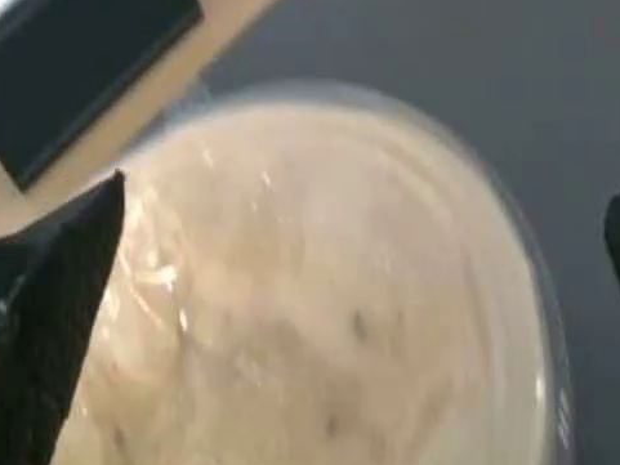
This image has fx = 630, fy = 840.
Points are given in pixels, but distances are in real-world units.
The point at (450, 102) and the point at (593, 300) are 12.0 centimetres apart.
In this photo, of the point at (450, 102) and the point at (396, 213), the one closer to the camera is the point at (396, 213).
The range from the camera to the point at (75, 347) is 10.9 centimetres.
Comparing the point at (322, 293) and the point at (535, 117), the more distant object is the point at (535, 117).
